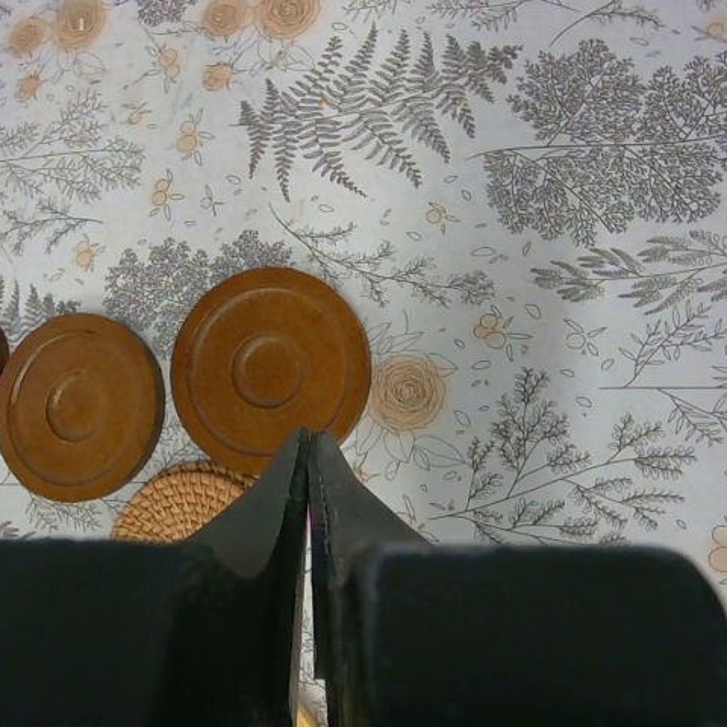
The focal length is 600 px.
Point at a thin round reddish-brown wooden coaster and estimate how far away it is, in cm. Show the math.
Position in the image: (81, 400)
Edges: (80, 314), (80, 500)
Size in pixels = 500 - 314 = 186 px
Real size ≈ 10.7 cm
Depth = focal length × real size / size in pixels = 600 × 10.7 / 186 = 34.5 cm
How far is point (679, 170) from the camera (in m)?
0.279
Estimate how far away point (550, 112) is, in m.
0.298
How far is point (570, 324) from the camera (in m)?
0.284
